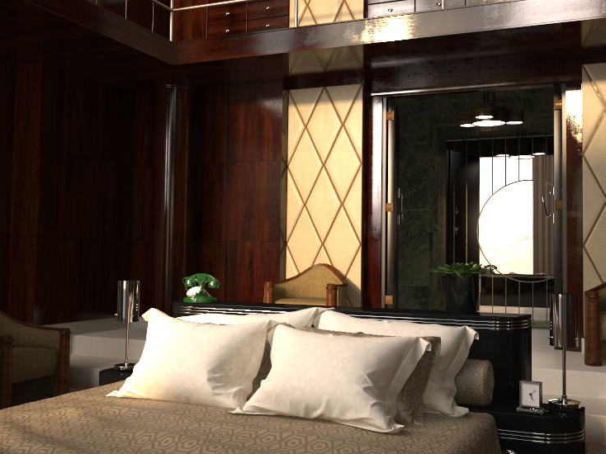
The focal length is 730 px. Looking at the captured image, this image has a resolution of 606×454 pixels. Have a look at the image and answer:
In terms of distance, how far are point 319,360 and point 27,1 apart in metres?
2.74

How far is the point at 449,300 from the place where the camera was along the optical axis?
288 cm

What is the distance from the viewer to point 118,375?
121 inches

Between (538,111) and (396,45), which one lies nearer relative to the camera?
(396,45)

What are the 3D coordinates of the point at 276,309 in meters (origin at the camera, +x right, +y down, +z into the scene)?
(-0.11, 0.34, 3.08)

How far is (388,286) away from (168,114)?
2.07 meters

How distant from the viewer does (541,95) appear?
20.8 feet

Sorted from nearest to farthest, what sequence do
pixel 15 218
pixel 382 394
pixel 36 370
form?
pixel 382 394 → pixel 36 370 → pixel 15 218

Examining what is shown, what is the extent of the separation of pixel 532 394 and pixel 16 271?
3.81 m

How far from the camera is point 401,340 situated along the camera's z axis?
226 centimetres

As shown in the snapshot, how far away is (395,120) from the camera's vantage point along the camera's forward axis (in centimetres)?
554

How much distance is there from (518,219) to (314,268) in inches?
94.1

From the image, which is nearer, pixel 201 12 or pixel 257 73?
pixel 257 73

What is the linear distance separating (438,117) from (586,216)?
2.31 m

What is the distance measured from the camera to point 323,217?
5411 mm

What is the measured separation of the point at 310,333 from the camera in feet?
7.70

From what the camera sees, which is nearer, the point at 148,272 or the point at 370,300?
the point at 370,300

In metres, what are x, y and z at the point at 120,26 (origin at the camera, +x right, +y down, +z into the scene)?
(-1.15, -1.26, 4.59)

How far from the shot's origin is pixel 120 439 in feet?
6.41

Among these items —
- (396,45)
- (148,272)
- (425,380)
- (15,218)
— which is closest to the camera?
(425,380)

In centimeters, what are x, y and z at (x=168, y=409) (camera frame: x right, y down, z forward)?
(-42, 57, 231)

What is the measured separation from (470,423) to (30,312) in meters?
3.66

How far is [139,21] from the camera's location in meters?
5.77
